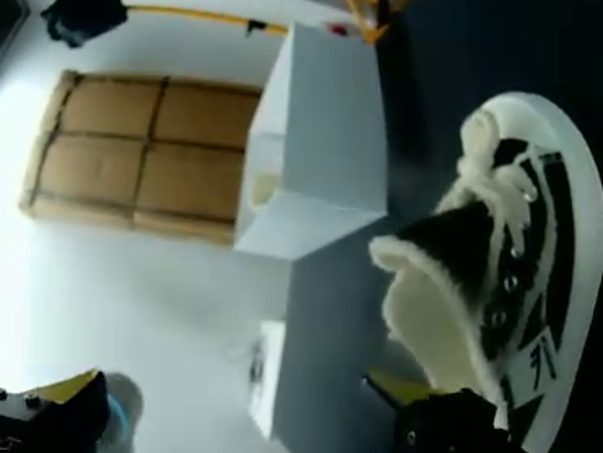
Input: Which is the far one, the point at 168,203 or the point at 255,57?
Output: the point at 255,57
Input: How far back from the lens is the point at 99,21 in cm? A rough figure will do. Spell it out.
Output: one hundred eight centimetres
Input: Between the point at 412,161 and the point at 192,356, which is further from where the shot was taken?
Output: the point at 192,356
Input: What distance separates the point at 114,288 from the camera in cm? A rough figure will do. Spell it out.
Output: one hundred thirty-nine centimetres
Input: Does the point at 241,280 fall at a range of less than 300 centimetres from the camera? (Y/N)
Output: Y
